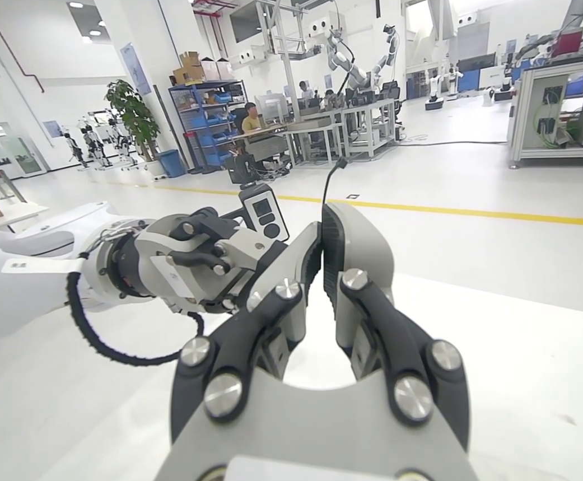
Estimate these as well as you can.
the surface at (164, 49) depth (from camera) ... 166.2 inches
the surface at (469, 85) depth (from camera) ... 205.3 inches
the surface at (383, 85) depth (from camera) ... 144.9 inches
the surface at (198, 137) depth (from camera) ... 187.4 inches
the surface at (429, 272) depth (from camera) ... 55.0 inches
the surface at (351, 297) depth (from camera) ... 3.2 inches
